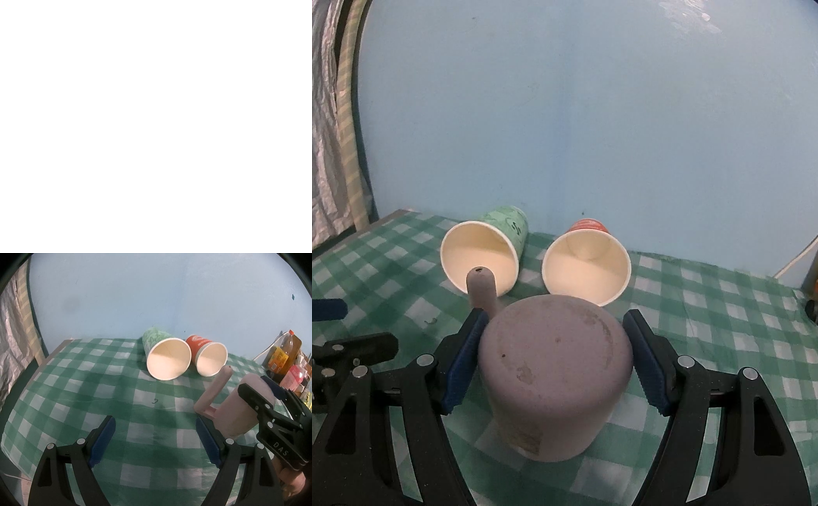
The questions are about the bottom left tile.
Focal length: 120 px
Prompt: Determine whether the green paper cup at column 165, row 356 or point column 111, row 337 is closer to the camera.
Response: The green paper cup at column 165, row 356

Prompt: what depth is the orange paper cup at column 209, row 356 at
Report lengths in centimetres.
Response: 28.3 centimetres

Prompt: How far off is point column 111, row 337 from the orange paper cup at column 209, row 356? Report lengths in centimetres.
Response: 29.3 centimetres

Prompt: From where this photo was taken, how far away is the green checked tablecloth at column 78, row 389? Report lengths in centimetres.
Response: 18.5 centimetres

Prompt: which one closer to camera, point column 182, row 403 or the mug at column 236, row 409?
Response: The mug at column 236, row 409

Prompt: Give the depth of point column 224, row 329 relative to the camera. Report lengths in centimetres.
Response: 33.0 centimetres

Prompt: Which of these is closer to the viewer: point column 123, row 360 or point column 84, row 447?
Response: Point column 84, row 447

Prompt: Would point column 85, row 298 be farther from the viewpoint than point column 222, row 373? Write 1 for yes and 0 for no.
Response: 1

